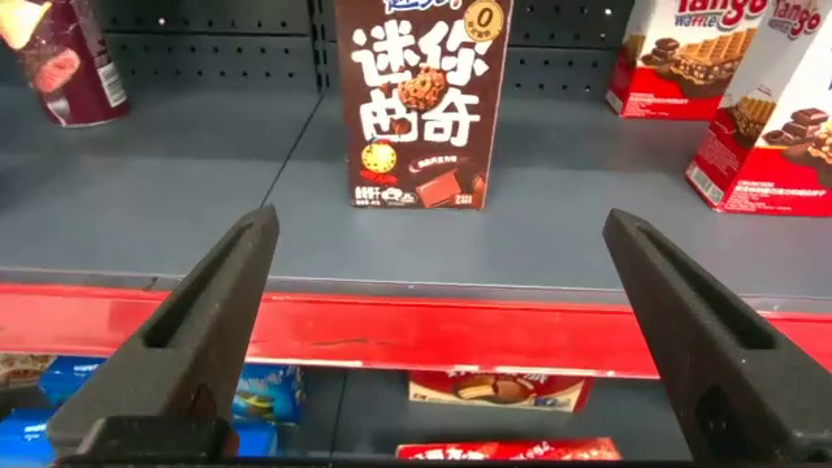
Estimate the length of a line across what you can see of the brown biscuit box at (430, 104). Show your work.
True span ≈ 8.9 cm
Opposite edges: (343, 104), (497, 104)
Apparent span = 497 - 343 = 154 px
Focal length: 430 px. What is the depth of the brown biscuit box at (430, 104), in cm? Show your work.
Depth = focal length · true span / apparent span = 430 · 8.9 / 154 = 24.9 cm
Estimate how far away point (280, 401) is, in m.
0.559
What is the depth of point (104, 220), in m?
0.275
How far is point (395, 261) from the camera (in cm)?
24.4
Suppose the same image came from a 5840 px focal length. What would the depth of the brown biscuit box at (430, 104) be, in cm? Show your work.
Depth = focal length · true span / apparent span = 5840 · 8.9 / 154 = 337.5 cm
